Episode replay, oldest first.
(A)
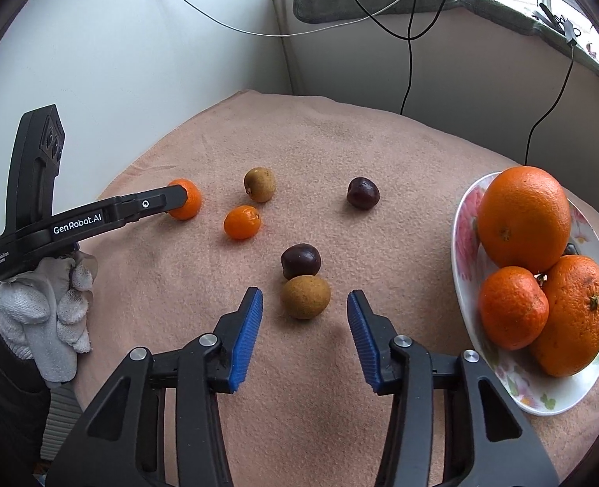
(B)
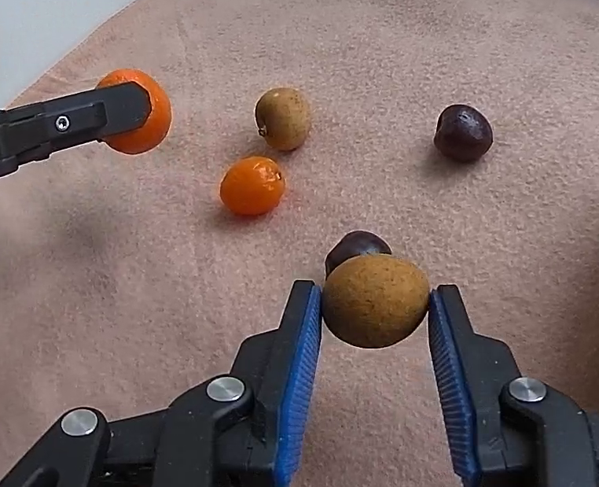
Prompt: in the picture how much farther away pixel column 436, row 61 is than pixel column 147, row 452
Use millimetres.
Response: The gap is 151 millimeters.

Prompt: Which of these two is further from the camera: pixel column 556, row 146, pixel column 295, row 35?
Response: The more distant is pixel column 295, row 35.

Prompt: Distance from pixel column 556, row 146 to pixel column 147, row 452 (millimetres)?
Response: My estimate is 187 millimeters.

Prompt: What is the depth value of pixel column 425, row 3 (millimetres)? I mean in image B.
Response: About 259 millimeters from the camera.

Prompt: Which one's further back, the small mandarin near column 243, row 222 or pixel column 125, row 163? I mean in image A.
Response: pixel column 125, row 163

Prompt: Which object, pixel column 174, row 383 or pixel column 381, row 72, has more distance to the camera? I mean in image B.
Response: That's pixel column 381, row 72.

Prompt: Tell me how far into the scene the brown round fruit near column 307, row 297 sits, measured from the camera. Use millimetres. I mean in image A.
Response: 122 millimeters.

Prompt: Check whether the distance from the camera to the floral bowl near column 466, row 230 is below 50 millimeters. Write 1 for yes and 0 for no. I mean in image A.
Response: 0

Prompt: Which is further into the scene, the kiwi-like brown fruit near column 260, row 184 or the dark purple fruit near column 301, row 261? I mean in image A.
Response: I'd go with the kiwi-like brown fruit.

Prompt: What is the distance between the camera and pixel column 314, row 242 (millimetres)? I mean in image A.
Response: It's 167 millimeters away.

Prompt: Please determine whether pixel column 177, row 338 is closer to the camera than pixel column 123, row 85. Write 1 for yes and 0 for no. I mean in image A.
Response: 1

